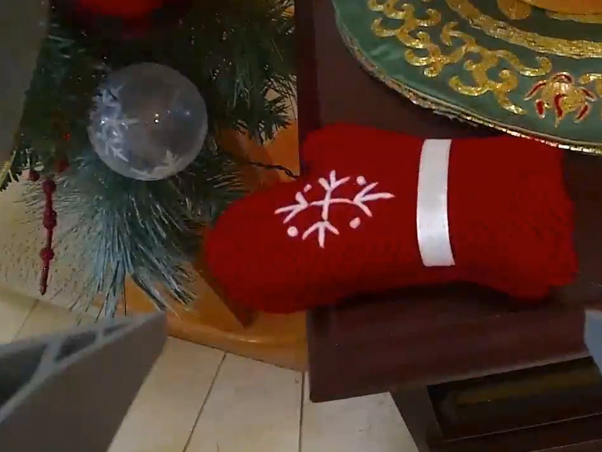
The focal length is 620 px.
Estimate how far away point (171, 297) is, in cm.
47.2
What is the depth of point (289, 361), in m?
0.86
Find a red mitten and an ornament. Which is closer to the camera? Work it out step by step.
Red mitten: at (388, 210), depth ~ 19.5 cm
Ornament: at (146, 127), depth ~ 38.6 cm
Depths: 19.5 < 38.6
Answer: red mitten
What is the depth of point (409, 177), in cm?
20.0
